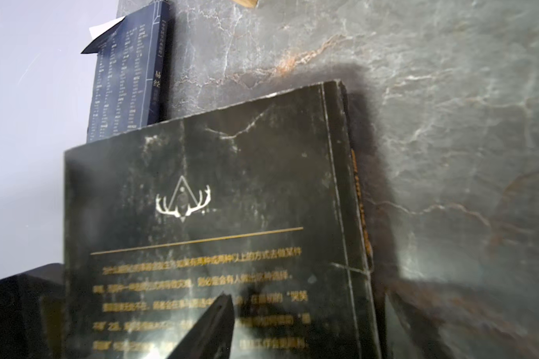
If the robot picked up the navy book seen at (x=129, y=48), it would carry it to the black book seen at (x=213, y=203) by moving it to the right in the frame.
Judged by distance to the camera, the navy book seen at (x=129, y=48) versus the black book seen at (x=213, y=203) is farther.
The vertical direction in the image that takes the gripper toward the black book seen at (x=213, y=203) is up.
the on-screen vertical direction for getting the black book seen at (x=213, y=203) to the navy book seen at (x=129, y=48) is up
